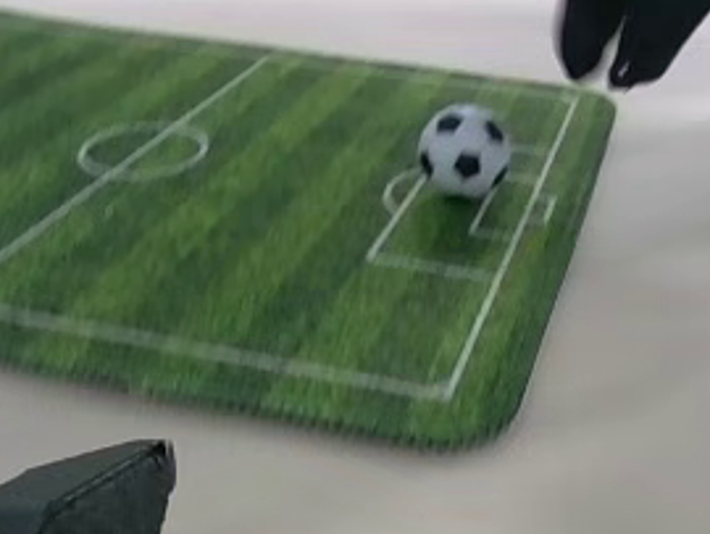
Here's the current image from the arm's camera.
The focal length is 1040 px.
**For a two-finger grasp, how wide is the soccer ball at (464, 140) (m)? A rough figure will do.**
0.02 meters

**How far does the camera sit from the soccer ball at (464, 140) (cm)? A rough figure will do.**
24 centimeters

